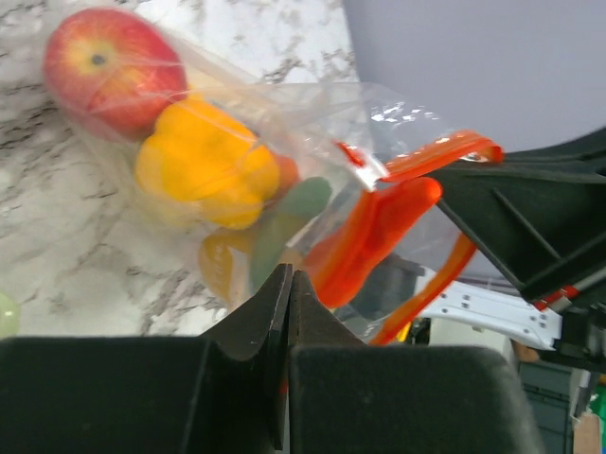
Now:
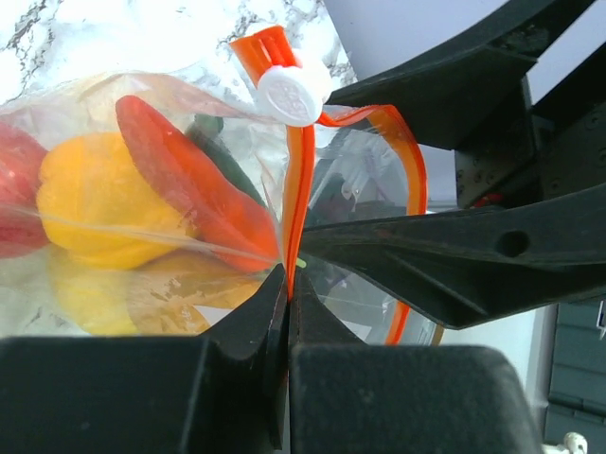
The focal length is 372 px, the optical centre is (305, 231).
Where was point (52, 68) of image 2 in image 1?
hidden
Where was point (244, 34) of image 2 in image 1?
[287, 75]
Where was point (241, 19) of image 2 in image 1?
[287, 60]
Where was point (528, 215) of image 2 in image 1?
moved
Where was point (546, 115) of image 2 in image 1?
moved
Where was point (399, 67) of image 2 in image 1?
moved
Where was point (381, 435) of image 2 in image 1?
on the gripper
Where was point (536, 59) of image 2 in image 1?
moved
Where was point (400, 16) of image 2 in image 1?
[421, 92]
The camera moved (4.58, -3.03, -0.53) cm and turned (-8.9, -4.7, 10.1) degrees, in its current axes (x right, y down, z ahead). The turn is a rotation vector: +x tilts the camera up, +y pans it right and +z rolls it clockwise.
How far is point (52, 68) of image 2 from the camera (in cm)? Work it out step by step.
Match in image 1: hidden, so can't triangulate
Estimated depth ≈ 28.8 cm
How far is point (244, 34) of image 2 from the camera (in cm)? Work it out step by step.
Match in image 1: (287, 75)
Lens distortion: small
Corrected for the turn = (287, 75) rotated by (8.9, 4.7, -10.1) degrees = (283, 6)
Shift in x = 283 - 244 = 39 px
Pixels from centre = 283 - 305 = -22 px
Depth = (focal length · move right - pixels from centre · move ahead) / shift = (372 · 4.58 - (-22) · (-0.53)) / 39 = (1703.76 - 11.66) / 39 = 1692.1 / 39 = 43.4 cm
